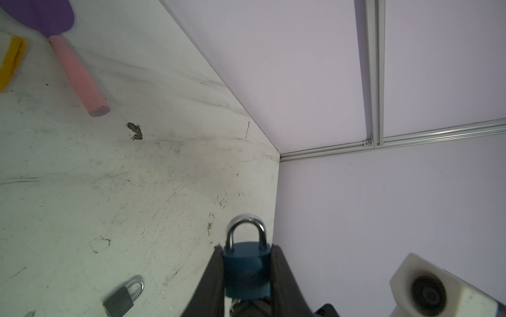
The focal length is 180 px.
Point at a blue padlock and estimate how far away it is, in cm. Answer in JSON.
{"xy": [246, 270], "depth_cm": 7.5}
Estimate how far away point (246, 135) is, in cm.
61.3
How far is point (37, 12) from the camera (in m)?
0.225
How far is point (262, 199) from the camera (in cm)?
65.8
